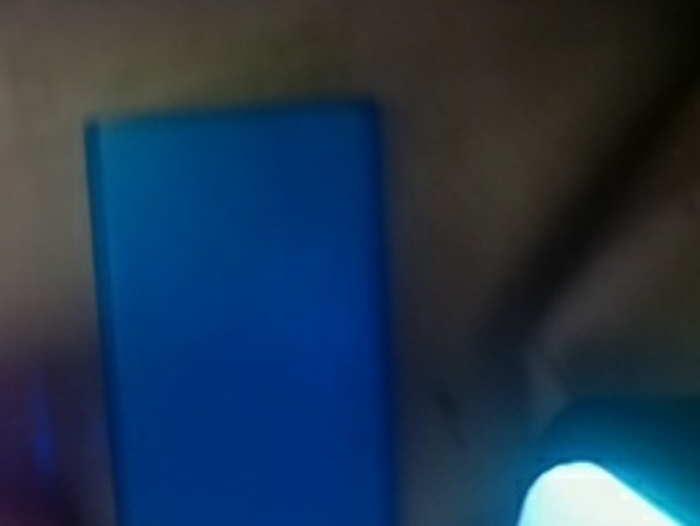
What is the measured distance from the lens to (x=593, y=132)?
107mm

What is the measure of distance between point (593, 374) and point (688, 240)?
0.020 meters

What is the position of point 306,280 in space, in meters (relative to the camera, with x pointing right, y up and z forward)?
(-0.004, -0.002, 0.093)

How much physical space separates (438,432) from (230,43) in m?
0.052

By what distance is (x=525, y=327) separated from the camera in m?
0.109

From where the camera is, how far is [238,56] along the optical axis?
0.096 meters

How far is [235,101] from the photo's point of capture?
9.7 centimetres

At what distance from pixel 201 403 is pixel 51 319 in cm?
2.0

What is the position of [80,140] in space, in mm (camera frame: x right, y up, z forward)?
(-30, 13, 94)

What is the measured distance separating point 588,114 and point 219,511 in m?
0.062

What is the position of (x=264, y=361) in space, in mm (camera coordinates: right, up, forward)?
(-9, -10, 93)

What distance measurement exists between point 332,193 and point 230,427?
0.089ft

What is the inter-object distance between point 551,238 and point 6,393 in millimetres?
66

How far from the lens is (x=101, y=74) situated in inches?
3.67

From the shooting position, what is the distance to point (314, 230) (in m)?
0.092

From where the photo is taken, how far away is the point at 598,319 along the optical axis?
11.1 cm

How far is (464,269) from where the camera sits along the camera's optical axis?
0.349 feet

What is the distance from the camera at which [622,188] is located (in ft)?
0.357
